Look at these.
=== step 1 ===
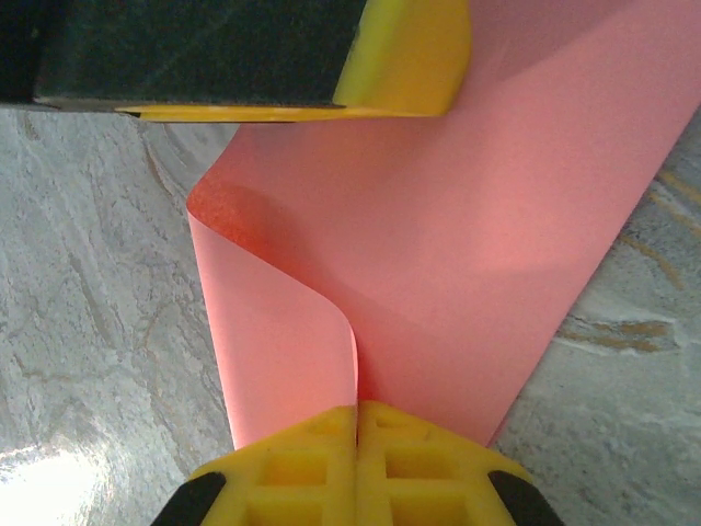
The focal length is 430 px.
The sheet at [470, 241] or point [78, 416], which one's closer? The sheet at [470, 241].
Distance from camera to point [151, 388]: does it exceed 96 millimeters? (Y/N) Y.
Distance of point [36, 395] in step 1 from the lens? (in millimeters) 178 millimeters.
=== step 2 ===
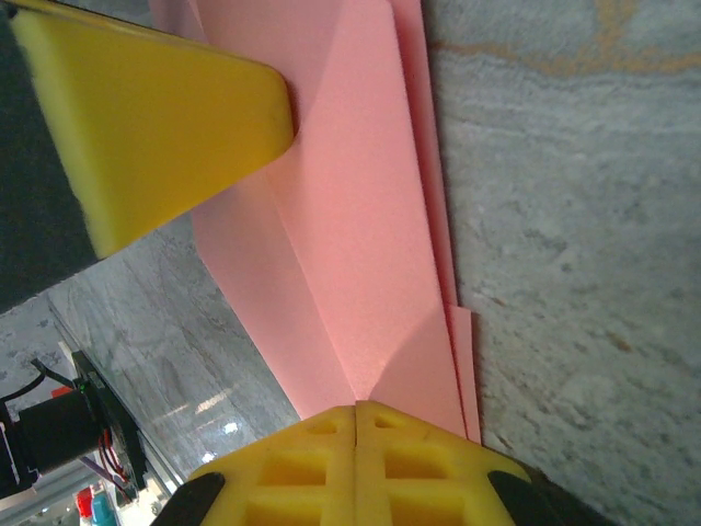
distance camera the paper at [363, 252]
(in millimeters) 77 millimeters.
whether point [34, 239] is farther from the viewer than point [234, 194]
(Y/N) N.
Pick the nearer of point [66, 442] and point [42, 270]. Point [42, 270].
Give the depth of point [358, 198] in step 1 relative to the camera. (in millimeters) 102 millimeters.
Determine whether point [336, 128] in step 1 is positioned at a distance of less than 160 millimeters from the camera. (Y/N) Y.
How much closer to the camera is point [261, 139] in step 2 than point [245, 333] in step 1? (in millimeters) 40 millimeters.
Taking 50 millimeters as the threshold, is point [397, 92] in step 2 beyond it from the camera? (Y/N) Y.
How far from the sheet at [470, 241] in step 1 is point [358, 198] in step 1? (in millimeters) 29 millimeters.
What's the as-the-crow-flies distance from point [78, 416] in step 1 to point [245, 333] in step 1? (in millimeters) 96 millimeters.
